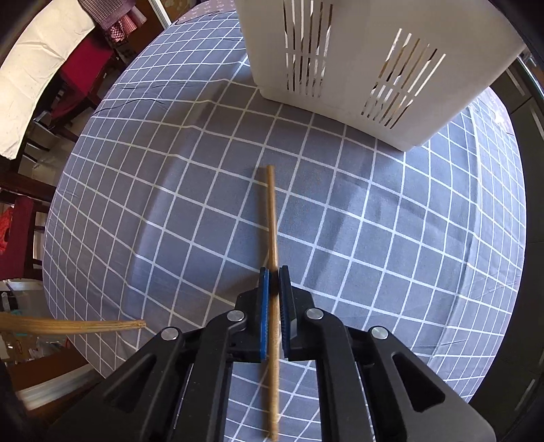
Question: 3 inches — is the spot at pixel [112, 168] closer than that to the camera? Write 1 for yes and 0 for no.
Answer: 0

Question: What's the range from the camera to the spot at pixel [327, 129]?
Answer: 141 millimeters

